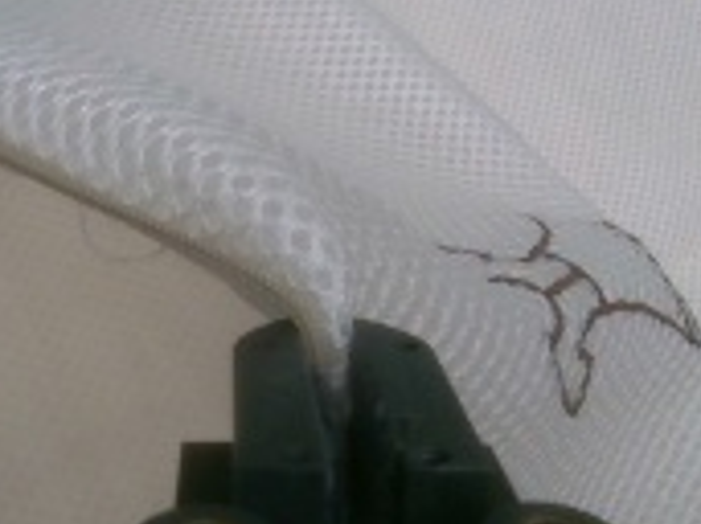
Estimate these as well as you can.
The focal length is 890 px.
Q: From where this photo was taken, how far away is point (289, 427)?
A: The camera is 0.082 m from point (289, 427).
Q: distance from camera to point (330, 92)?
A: Point (330, 92) sits about 0.294 m away.
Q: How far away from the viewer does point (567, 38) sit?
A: It's roughly 0.359 m from the lens.
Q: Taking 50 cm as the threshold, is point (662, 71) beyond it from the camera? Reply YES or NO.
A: NO
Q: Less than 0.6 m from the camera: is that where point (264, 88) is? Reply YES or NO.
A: YES
